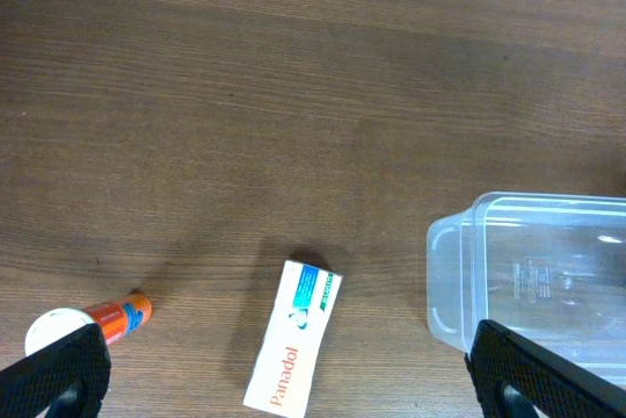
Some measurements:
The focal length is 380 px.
Is the white cap located at the right of the gripper, in this picture?
Answer: nope
Relative to the hand, does the box at pixel (277, 390) fall on the left or right?
Answer: left
How much more forward travel do the fingers need to be level with the white cap?
Answer: 3.0in
how far away is the box at pixel (277, 390) from the camera in this shot
Answer: 11.8in
